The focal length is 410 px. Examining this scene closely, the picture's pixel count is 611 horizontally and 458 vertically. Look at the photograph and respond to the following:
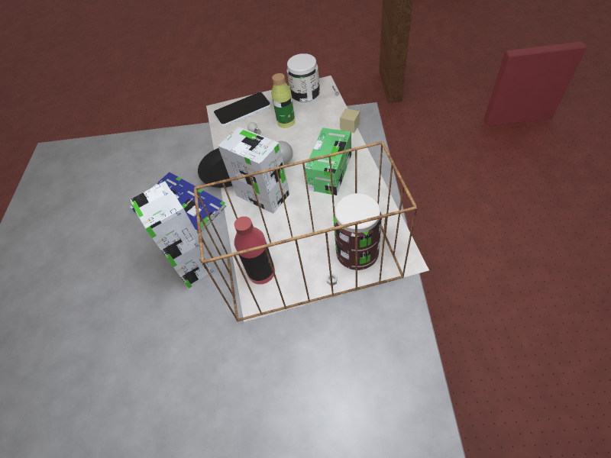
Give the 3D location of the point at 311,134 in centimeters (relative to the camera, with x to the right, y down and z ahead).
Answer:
(1.5, -24.1, 104.9)

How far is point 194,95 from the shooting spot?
2.430 m

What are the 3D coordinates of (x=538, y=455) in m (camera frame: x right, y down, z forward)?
(0.694, 0.674, 1.221)

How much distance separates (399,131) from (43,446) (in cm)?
187.1

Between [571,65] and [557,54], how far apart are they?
10.2 cm

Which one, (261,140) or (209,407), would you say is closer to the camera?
(209,407)

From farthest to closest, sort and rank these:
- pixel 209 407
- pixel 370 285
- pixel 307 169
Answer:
1. pixel 307 169
2. pixel 370 285
3. pixel 209 407

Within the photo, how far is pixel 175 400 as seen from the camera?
0.701m

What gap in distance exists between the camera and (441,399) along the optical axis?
2.163 ft

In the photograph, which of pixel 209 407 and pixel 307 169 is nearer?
pixel 209 407

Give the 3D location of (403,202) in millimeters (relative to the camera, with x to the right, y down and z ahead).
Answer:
(433, -116, 1814)

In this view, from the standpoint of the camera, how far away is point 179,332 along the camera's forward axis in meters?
0.772

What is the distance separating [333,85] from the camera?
3.746ft

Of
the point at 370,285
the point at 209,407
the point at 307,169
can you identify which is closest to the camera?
the point at 209,407

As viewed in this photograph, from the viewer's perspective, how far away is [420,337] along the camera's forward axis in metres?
0.720

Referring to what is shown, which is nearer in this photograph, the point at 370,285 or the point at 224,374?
the point at 224,374

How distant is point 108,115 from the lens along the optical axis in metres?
2.399

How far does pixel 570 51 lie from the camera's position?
1722mm

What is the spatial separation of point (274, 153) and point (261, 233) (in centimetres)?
17.8

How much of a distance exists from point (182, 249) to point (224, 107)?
54.7cm

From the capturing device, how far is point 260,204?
35.91 inches

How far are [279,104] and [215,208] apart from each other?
0.309m

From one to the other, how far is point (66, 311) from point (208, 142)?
51.5 centimetres
